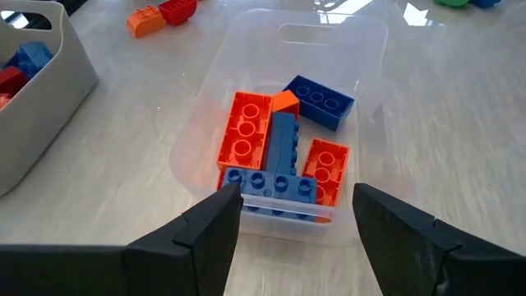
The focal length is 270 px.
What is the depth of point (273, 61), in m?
0.289
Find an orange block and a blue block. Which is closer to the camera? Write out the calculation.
Orange block: pixel (145, 21), depth ≈ 36.9 cm
Blue block: pixel (325, 105), depth ≈ 24.5 cm
Compare the depths: 24.5 < 36.9
Closer to the camera: blue block
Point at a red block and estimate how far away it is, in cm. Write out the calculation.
Position in the image: (325, 160)
Edge pixels: (304, 167), (342, 177)
Size in pixels = √((342 - 304)² + (177 - 167)²) = 39 px
Real size ≈ 3.1 cm
Depth = focal length · real size / size in pixels = 270 · 3.1 / 39 = 21.5 cm
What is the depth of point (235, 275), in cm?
19.1
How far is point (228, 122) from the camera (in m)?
0.204
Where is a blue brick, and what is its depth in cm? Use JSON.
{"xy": [265, 184], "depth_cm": 17.7}
